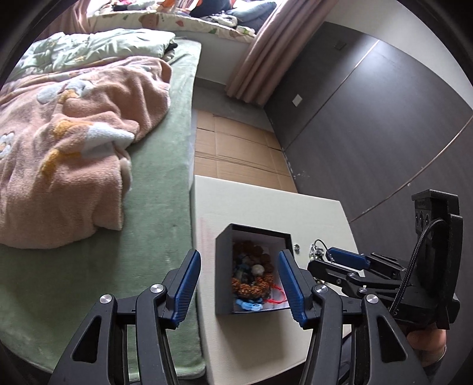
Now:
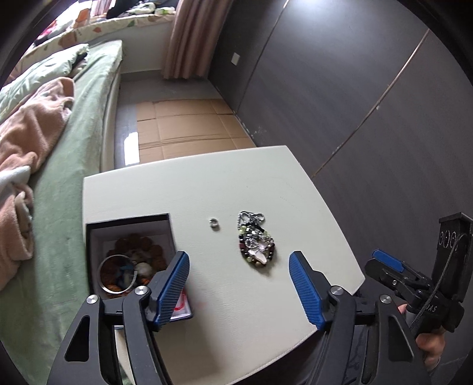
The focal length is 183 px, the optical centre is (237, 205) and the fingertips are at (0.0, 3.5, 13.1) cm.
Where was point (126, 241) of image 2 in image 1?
[243, 245]
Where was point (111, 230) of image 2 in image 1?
[241, 234]
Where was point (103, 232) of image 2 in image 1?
[237, 234]
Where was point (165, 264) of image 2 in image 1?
[272, 269]
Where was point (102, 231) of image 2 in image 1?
[236, 233]
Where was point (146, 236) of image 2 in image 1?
[258, 245]
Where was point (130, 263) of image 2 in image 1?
[244, 263]
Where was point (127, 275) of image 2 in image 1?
[241, 272]
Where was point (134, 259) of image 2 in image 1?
[245, 261]
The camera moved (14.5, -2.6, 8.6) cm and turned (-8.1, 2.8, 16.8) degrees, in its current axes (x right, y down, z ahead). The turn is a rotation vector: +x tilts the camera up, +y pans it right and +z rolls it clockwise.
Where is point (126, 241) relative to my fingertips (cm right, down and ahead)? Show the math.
Same point in image 1: (243, 245)
Lens distortion: too large to triangulate
Estimated depth ≈ 19.3 cm
Right of the camera ≈ -13.8 cm
Down from the camera ≈ 4.4 cm
From the fingertips = (right, down, depth) - fingertips = (-13.8, 4.4, 19.3) - (0.0, 3.5, 13.1) = (-13.8, 0.9, 6.2) cm
Would closing now pinch that exact spot? no
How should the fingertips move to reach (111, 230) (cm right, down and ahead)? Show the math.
Same point in image 1: (241, 234)
Lens distortion: too large to triangulate
Estimated depth ≈ 17.3 cm
Right of the camera ≈ -14.5 cm
Down from the camera ≈ 2.8 cm
From the fingertips = (right, down, depth) - fingertips = (-14.5, 2.8, 17.3) - (0.0, 3.5, 13.1) = (-14.5, -0.7, 4.2) cm
Would closing now pinch that exact spot? no
